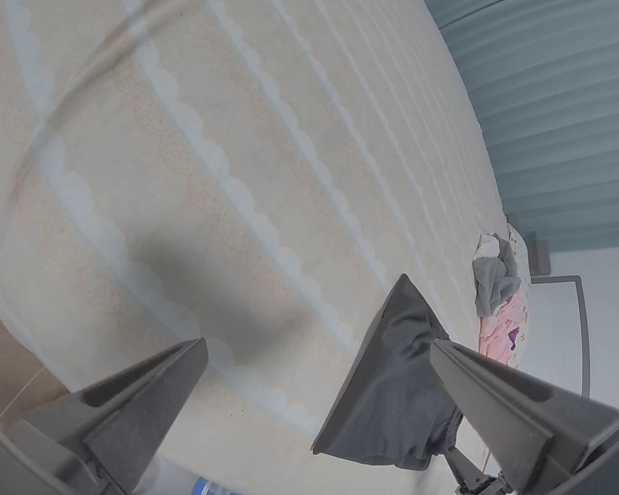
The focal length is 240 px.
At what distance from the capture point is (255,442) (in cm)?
14.2

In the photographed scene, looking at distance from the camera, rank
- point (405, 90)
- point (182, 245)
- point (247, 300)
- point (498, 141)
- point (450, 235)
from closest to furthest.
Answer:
point (182, 245), point (247, 300), point (405, 90), point (450, 235), point (498, 141)

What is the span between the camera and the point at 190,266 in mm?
128

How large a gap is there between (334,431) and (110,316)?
0.607 feet

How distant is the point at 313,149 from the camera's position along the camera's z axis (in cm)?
19.5

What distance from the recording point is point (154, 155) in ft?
0.380

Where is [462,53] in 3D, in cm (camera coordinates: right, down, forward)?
(84.4, -106.4, 94.8)

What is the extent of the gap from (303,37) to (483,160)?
3.225 feet

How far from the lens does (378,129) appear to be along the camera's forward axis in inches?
10.42

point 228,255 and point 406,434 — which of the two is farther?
point 406,434

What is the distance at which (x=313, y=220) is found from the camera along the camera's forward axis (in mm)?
190

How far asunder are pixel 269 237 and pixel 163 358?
4.05 inches

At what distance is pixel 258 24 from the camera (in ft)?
0.523

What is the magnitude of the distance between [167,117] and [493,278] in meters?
0.670

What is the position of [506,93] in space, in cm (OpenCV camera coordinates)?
(110.3, -84.8, 95.1)

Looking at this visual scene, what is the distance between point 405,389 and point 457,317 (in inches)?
9.72

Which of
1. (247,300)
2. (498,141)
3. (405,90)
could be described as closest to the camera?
(247,300)

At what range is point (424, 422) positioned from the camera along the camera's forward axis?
26.0cm

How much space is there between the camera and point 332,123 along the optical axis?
0.696ft

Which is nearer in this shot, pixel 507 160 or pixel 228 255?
pixel 228 255

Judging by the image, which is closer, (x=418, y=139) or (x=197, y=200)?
(x=197, y=200)

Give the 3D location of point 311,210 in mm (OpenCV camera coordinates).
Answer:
(2, -29, 189)

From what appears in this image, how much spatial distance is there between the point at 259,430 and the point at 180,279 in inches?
4.55
